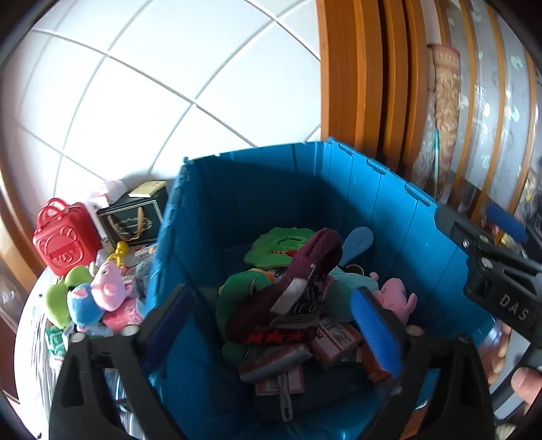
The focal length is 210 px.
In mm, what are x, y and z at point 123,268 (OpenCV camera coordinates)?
(-490, 135, 558)

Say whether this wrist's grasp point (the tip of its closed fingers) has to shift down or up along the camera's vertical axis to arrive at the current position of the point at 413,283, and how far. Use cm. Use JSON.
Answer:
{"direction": "down", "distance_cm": 5.8}

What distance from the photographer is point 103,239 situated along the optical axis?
0.610 m

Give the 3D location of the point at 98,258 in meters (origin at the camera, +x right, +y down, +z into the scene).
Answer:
(-0.630, 0.109, 0.567)

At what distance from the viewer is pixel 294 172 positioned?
50.6cm

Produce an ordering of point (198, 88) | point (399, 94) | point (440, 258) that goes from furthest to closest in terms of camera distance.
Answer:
1. point (198, 88)
2. point (399, 94)
3. point (440, 258)

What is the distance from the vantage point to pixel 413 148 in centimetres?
51.8

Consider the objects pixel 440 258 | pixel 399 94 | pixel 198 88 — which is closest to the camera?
pixel 440 258

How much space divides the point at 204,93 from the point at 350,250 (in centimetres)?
63.2

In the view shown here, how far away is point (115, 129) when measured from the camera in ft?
1.686

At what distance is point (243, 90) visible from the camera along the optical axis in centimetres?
57.7

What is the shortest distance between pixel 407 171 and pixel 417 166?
0.167 ft

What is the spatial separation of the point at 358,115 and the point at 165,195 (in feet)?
2.194

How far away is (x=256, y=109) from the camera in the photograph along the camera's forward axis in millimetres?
629

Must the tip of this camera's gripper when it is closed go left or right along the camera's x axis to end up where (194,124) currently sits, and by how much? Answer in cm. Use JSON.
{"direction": "left", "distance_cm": 25.4}

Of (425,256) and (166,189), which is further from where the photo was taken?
(166,189)

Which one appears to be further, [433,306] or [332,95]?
[332,95]

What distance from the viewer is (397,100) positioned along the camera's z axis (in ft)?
1.396

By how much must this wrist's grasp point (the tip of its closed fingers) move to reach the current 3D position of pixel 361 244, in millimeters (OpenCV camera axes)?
(182, -2, 258)

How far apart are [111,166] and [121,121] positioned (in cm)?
17.5

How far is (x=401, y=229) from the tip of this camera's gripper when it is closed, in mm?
281

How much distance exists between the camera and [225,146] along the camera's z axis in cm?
68.3

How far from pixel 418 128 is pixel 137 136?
927mm

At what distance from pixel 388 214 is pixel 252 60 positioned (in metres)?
0.618

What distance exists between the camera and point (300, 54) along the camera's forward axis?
0.528 meters

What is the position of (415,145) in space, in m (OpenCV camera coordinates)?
(0.467, -0.268, 0.510)

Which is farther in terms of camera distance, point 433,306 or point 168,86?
point 168,86
